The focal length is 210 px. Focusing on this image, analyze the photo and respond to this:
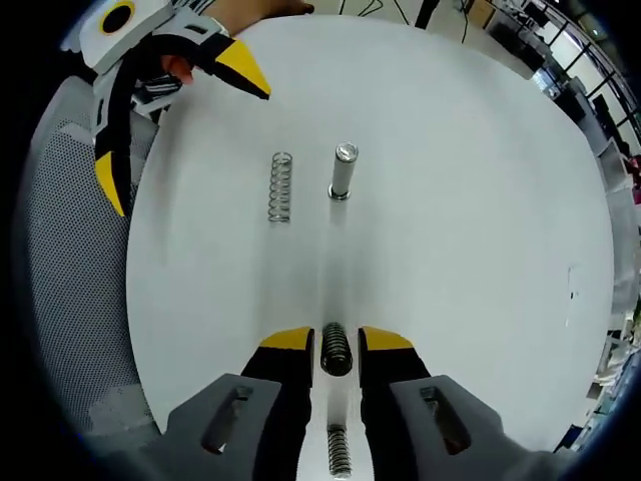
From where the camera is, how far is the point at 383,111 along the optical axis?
0.175 metres

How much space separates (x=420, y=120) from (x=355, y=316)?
0.624ft

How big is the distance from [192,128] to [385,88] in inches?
8.31

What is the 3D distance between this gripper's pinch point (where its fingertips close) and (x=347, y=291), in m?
0.033

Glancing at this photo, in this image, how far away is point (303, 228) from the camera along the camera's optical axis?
153mm

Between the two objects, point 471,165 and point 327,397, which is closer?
point 327,397

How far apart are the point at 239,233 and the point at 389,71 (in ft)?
0.800

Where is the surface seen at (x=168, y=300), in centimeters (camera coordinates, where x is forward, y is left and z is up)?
(14.0, 13.8, -5.4)

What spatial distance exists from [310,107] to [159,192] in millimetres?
170

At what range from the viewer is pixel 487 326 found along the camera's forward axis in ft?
0.460

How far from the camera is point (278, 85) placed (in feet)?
0.593

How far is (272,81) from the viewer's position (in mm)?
182

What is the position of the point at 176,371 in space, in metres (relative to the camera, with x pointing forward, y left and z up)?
(0.127, 0.138, -0.122)

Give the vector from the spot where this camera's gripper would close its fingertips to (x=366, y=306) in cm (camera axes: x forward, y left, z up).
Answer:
(1.8, -2.3, 1.3)

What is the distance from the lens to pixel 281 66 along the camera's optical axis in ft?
0.617

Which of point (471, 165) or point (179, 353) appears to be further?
point (471, 165)

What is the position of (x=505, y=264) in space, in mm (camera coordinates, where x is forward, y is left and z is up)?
(151, -171, -26)

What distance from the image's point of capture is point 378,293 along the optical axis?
0.145 meters

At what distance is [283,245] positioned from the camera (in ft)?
0.494

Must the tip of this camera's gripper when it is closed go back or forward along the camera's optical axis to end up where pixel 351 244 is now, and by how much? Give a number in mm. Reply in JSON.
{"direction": "forward", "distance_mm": 26}

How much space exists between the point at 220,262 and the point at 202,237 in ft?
0.088

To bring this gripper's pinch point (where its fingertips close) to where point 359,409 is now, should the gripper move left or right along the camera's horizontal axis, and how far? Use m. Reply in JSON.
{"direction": "right", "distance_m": 0.020}

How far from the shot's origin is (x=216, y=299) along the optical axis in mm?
142

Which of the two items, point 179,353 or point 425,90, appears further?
point 425,90
